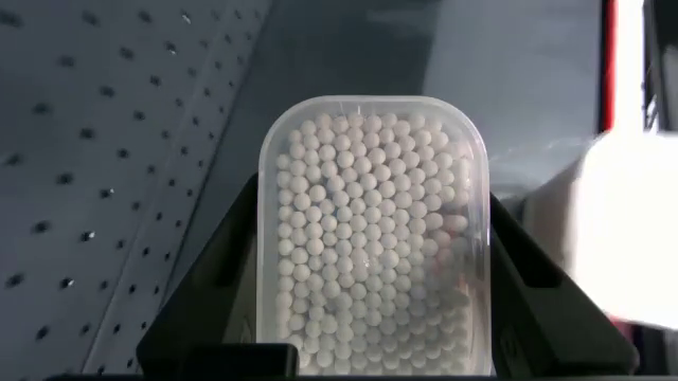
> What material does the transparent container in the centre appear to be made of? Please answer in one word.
Plastic
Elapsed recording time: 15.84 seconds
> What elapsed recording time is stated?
15.84 seconds
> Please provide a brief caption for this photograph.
Clear container of small white balls
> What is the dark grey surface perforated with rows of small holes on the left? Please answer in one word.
Panel
> What's the depth of the point located at (373, 243) in this frame, in cm?
10.1 cm
